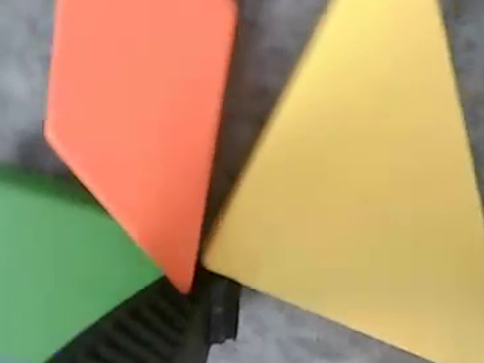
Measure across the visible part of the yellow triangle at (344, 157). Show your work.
True size ~ 3.7 cm
Edge pixels: (240, 179), (466, 133)
Apparent size = sqrt((466 - 240)**2 + (179 - 133)**2) = 231 px
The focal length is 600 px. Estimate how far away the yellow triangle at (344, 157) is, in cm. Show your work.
Distance from the camera = focal length * true size / apparent size = 600 * 3.7 / 231 = 9.6 cm
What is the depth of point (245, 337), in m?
0.123
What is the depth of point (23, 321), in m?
0.107
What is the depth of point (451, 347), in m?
0.110
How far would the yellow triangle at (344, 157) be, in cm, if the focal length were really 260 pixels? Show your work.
Distance from the camera = focal length * true size / apparent size = 260 * 3.7 / 231 = 4.2 cm
